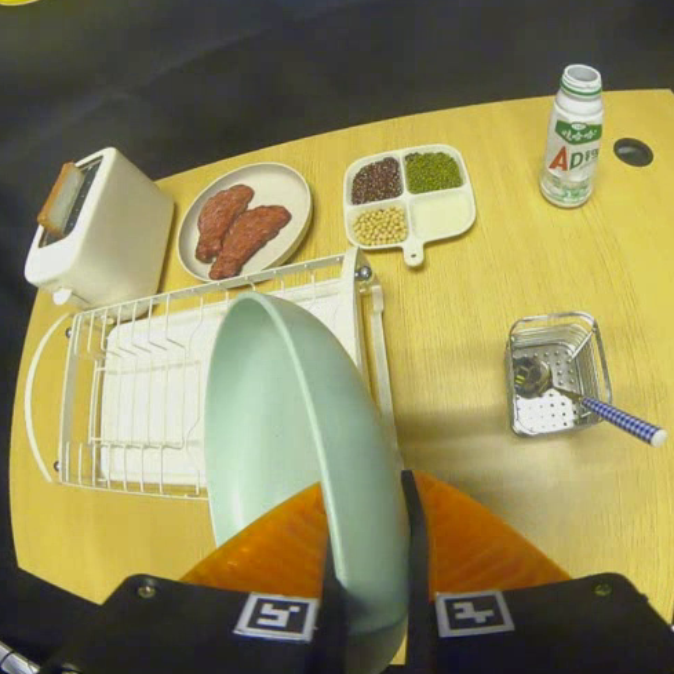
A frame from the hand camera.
Q: Give the pixel coordinates of any basket.
A: [556, 374]
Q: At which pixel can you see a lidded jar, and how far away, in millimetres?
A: can't see any lidded jar
Q: Is there a round dish in view? Yes or no?
A: yes
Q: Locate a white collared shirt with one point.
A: not visible
Q: Give the pixel coordinates of the white toaster.
A: [104, 228]
Q: Find a rack. Give the pixel, then the depth in millimetres.
A: [150, 393], 497 millimetres
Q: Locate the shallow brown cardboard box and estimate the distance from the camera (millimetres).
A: not visible
